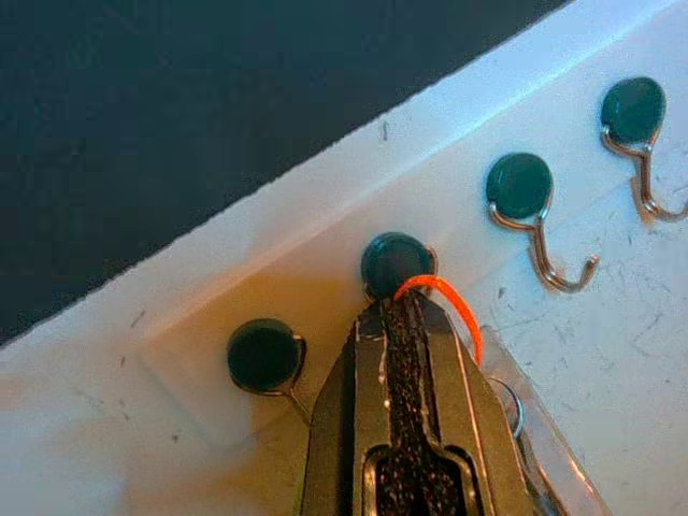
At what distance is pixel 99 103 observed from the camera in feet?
0.354

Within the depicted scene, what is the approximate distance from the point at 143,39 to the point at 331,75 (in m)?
0.048

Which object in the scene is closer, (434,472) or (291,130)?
(434,472)

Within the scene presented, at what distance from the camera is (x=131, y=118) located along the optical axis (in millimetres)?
110

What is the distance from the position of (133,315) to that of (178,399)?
25mm

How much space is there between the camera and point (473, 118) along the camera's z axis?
123mm

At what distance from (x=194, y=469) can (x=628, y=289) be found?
0.148 meters

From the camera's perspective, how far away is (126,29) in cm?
10.7

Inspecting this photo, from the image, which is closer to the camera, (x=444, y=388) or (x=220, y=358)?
(x=444, y=388)

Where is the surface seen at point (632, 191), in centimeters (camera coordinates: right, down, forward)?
(9.2, -2.1, 14.0)

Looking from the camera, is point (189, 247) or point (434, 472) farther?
point (189, 247)

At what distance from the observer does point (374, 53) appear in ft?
0.395

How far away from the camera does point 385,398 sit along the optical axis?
0.072 meters

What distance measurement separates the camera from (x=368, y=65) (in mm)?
120

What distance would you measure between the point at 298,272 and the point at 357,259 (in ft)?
0.054

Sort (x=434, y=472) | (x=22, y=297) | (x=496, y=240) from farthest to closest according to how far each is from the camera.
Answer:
(x=496, y=240) > (x=22, y=297) > (x=434, y=472)

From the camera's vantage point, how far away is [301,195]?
11.6 centimetres

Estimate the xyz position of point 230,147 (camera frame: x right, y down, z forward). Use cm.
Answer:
(-3.0, -2.8, 11.4)

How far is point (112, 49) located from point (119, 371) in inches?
3.13

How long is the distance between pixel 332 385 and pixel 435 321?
24mm

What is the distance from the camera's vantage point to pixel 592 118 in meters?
0.131

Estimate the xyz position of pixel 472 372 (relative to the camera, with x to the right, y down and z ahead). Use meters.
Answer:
(0.022, 0.020, 0.075)

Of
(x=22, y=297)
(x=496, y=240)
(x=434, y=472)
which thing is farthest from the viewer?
(x=496, y=240)
